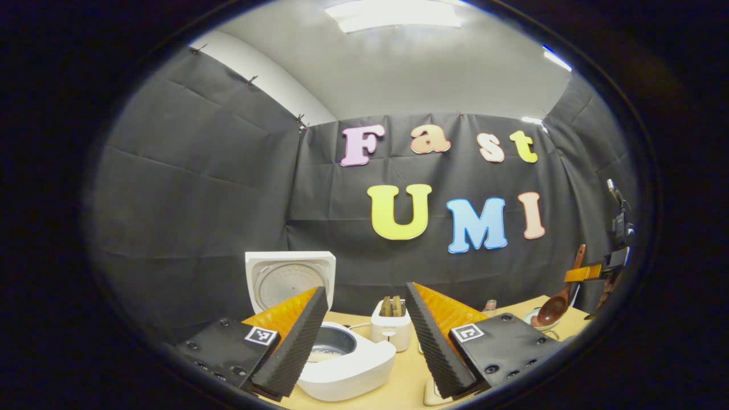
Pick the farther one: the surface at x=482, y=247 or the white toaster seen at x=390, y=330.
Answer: The surface at x=482, y=247.
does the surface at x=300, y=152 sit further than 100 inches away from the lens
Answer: No
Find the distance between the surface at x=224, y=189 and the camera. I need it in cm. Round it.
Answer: Roughly 69 centimeters from the viewpoint.
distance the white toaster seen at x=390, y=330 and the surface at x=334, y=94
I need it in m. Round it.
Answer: It comes to 3.33 meters.
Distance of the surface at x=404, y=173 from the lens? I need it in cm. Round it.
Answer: The surface at x=404, y=173 sits about 104 centimeters away.
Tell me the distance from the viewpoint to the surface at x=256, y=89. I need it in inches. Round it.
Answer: Roughly 32 inches.
